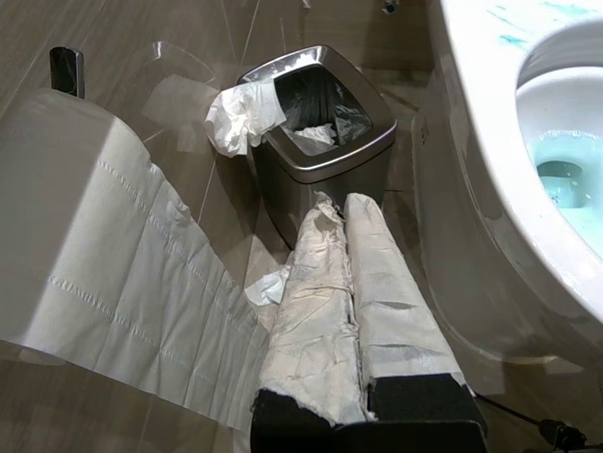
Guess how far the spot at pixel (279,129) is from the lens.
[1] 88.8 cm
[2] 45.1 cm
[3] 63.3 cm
3

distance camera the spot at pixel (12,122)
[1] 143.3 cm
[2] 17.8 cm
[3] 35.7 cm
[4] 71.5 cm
2

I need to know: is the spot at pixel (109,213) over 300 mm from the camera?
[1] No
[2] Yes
1

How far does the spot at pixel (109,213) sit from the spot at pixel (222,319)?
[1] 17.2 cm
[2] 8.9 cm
1

